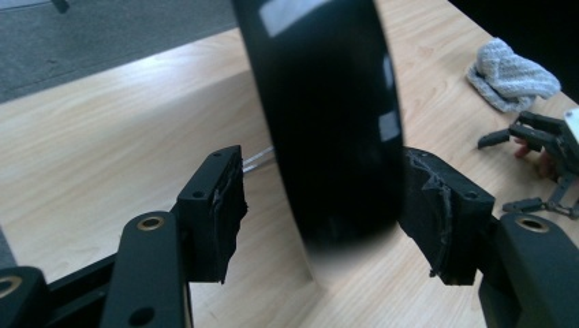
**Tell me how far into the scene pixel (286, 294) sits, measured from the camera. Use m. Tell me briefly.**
Roughly 0.285 meters.

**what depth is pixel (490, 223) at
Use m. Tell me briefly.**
Roughly 0.072 meters.

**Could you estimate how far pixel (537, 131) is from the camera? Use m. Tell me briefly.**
Somewhere near 0.386 meters.

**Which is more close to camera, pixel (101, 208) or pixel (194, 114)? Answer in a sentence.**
Pixel (101, 208) is the nearer one.

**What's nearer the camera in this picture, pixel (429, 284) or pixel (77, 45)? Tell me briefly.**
Closer: pixel (429, 284)

